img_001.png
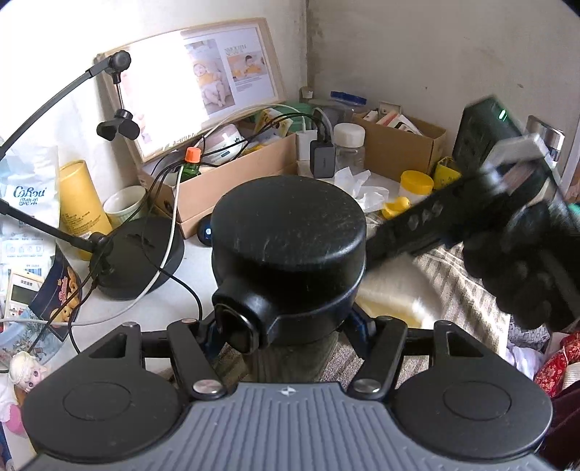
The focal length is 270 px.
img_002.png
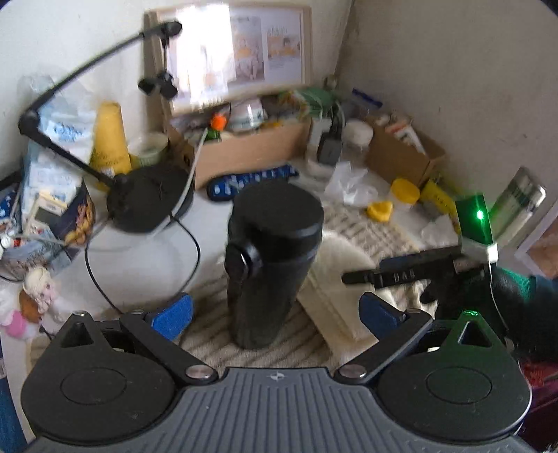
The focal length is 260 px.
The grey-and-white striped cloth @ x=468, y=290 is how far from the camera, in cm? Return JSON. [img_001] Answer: {"answer_cm": 30.4}
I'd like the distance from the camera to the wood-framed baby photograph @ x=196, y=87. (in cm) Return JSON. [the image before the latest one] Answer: {"answer_cm": 43.0}
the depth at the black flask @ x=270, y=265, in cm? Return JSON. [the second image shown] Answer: {"answer_cm": 15.0}
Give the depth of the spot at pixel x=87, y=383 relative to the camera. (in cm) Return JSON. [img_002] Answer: {"answer_cm": 4.5}
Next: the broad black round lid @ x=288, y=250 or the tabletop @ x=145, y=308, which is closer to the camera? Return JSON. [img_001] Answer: {"answer": "broad black round lid"}
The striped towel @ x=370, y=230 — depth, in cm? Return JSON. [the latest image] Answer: {"answer_cm": 44.9}
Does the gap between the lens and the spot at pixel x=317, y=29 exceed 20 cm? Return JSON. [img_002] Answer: {"answer": true}
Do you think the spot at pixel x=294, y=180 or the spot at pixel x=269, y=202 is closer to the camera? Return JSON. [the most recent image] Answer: {"answer": "spot at pixel x=269, y=202"}
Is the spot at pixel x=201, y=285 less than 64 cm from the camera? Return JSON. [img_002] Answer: {"answer": true}
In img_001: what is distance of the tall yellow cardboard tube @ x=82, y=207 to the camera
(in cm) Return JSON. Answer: {"answer_cm": 32.7}
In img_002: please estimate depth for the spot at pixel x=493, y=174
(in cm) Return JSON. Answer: {"answer_cm": 43.6}
